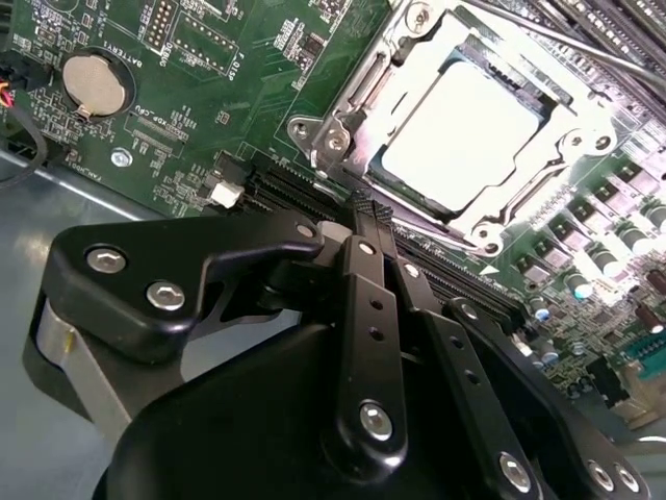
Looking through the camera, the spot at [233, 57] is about 13.5 centimetres away.
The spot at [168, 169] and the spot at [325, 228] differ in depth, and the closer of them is the spot at [325, 228].
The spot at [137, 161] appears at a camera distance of 15.8 centimetres.
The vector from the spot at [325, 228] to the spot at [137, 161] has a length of 8.2 centimetres.
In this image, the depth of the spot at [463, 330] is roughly 10.0 centimetres.
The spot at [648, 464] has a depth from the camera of 17.6 centimetres.
